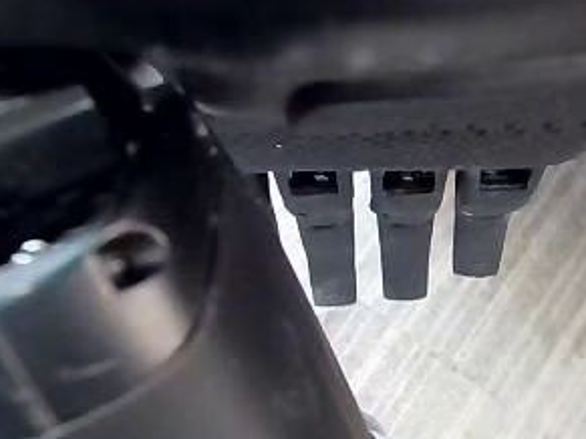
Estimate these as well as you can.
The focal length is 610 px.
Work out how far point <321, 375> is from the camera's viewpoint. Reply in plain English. 7.7 cm.
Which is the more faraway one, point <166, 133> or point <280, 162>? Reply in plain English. Probably point <280, 162>.
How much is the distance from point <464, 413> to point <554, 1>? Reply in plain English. Just about 53.1 cm.
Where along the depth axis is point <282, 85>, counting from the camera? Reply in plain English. Estimated at 6.3 cm.
